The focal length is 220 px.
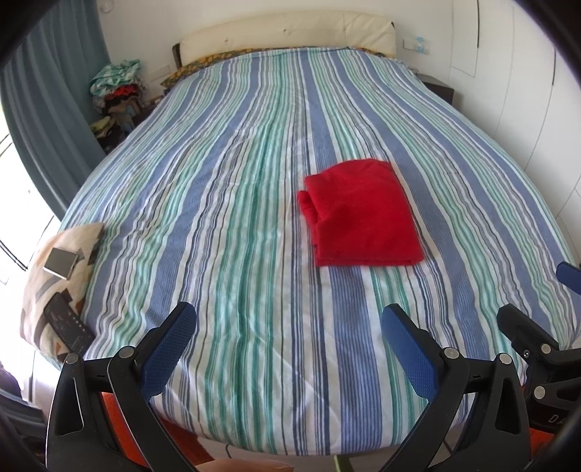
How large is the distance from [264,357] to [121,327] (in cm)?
26.9

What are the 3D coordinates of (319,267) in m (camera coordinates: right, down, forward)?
(0.045, 0.044, 0.333)

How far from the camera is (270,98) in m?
0.882

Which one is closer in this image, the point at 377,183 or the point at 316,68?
the point at 377,183

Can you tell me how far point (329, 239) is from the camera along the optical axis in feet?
1.139

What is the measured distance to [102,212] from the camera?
511 mm

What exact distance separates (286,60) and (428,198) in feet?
4.268

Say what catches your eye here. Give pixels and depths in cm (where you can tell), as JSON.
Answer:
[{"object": "phone", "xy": [60, 261]}, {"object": "remote", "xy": [67, 323]}, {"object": "red garment", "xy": [363, 212], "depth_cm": 37.3}, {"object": "striped bedspread", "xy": [225, 203], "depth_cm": 44.5}, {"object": "patterned cushion", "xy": [55, 287]}]

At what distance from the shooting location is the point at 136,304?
32.6 centimetres

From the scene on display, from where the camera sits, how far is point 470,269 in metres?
0.286

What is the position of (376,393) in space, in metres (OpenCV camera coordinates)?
(0.110, 0.193, 0.215)

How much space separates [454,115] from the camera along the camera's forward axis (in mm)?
642

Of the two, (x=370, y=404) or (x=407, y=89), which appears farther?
(x=407, y=89)

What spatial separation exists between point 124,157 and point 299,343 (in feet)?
3.319

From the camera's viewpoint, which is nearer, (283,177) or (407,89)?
(283,177)

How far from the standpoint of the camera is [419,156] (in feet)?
1.559

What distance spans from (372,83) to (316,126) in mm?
665

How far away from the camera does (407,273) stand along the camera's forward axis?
30.6 cm
